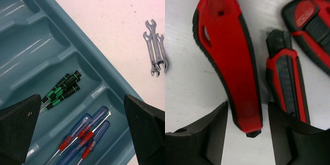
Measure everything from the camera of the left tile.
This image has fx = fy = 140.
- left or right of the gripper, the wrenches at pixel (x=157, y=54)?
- right
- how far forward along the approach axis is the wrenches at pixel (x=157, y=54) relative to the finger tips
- approx. 27.5 centimetres
